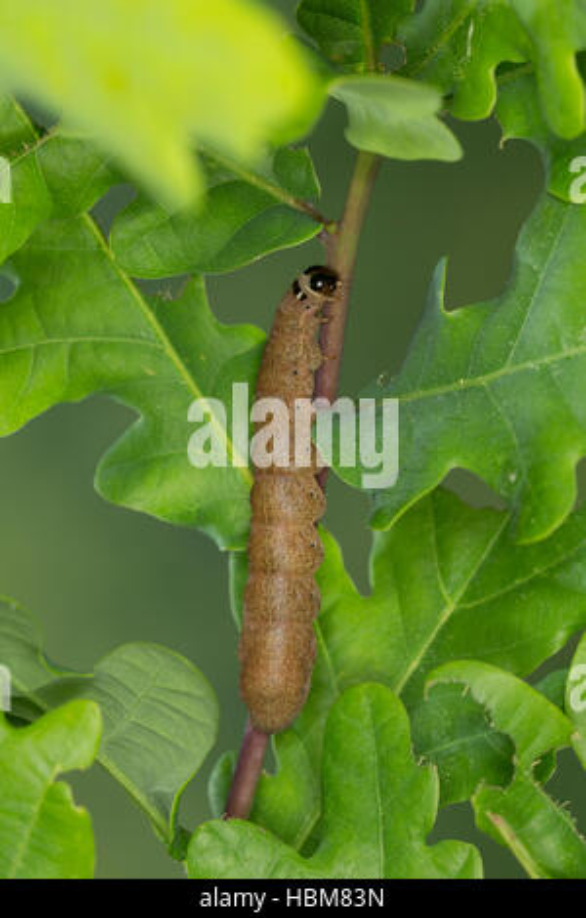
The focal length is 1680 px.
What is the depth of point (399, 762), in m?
0.137
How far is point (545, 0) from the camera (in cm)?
11.9
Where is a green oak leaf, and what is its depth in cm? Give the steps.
Position in the image: (348, 813)
Edges: (192, 876), (434, 774)
Size in the image = √((434 − 192)² + (876 − 774)²) = 263 px
Real size ≈ 2.1 cm
Depth = focal length × real size / size in the image = 1680 × 2.1 / 263 = 13.4 cm
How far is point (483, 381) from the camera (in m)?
0.138
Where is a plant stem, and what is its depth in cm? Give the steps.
Position in the image: (325, 387)
Edges: (237, 815), (366, 153)
Size in the image = √((366 − 237)² + (815 − 153)²) = 674 px
Real size ≈ 5.9 cm
Depth = focal length × real size / size in the image = 1680 × 5.9 / 674 = 14.7 cm
